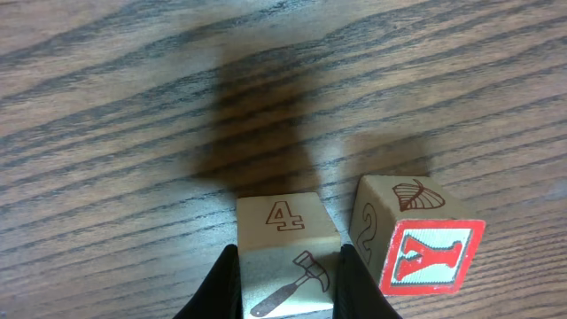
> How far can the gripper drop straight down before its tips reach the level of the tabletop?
around 21 millimeters
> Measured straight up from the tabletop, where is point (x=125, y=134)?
around 0 millimeters
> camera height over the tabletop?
around 96 millimeters
